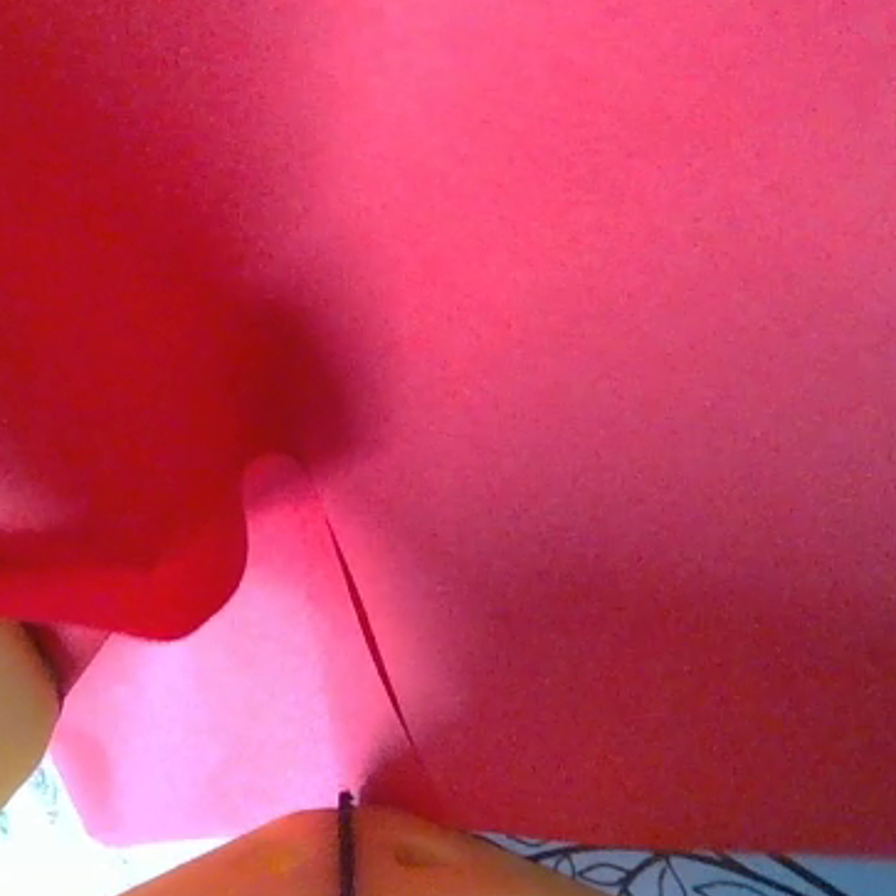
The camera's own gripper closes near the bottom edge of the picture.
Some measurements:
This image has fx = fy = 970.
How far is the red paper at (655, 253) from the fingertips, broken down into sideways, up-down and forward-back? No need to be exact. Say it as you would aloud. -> right two centimetres, up six centimetres, back two centimetres
